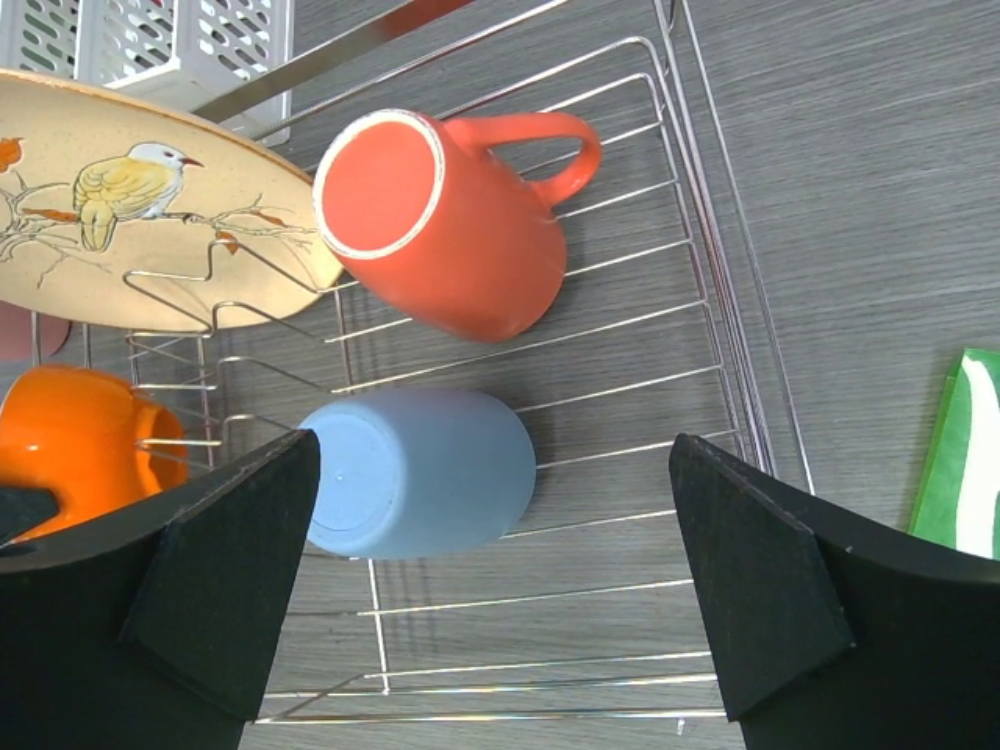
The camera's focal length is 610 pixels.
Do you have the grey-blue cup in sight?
yes

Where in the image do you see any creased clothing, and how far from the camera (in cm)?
I can't spot any creased clothing.

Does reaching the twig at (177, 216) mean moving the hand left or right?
left

